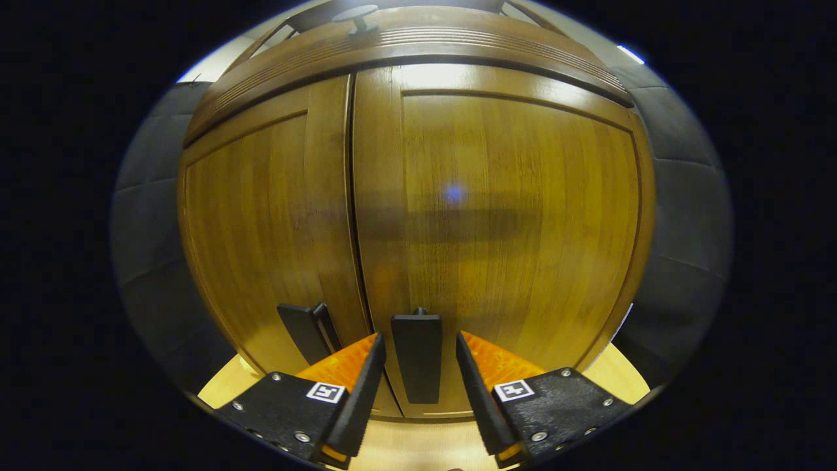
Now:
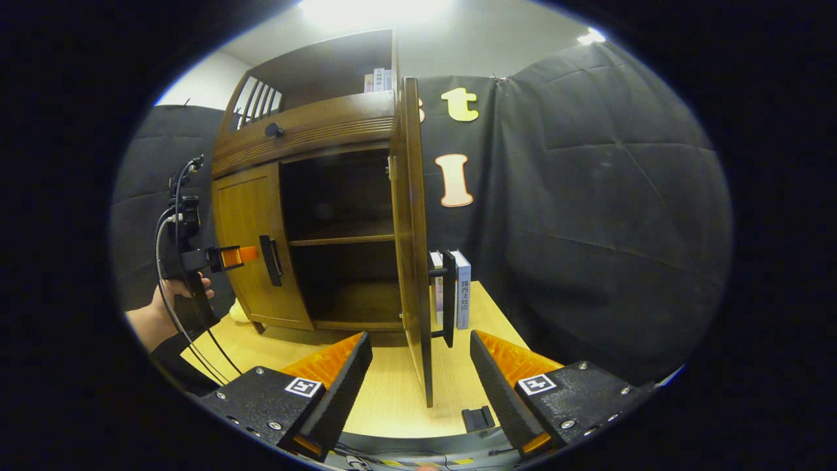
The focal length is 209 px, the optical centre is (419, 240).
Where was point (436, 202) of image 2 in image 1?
hidden
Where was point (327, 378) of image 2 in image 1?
on the gripper
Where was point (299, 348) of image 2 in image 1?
hidden
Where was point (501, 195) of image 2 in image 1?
hidden
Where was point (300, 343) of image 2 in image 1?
hidden
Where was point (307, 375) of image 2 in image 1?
on the gripper
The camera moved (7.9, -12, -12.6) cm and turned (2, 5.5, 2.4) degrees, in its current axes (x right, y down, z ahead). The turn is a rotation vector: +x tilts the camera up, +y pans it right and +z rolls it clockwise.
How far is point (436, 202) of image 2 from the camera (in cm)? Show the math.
Same point in image 1: hidden, so can't triangulate
Depth: about 105.4 cm
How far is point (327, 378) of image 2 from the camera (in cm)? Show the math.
Same point in image 1: it moves with the camera, so can't triangulate
Depth: about 8.2 cm
